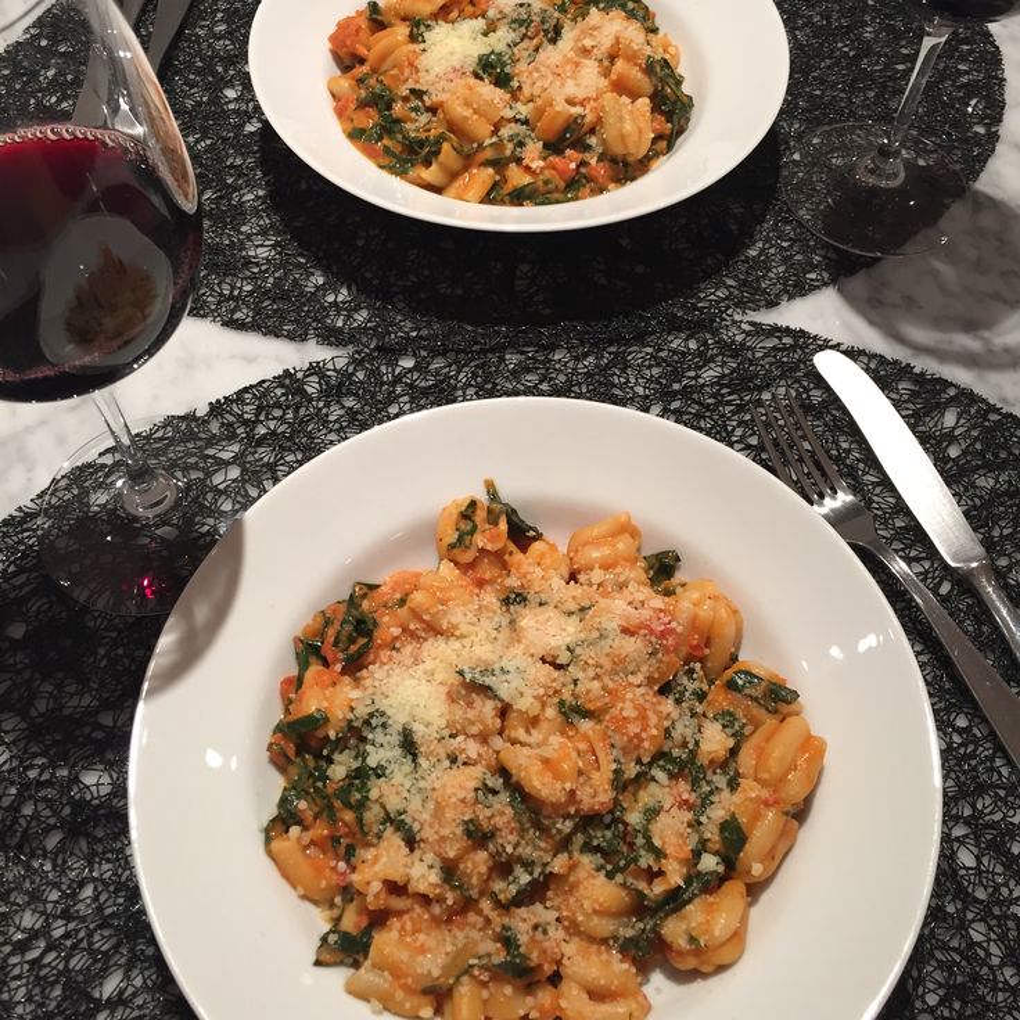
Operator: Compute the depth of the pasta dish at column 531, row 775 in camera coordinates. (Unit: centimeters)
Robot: around 45.1 centimeters
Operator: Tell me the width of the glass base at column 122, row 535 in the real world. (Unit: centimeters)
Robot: around 6.8 centimeters
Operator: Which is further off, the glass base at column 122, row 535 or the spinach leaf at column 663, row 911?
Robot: the glass base
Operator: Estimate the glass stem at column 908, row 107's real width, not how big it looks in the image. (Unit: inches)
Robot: around 0.3 inches
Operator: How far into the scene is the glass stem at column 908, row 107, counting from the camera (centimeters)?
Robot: around 63.2 centimeters
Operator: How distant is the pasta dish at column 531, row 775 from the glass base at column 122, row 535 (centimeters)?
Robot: around 18.8 centimeters
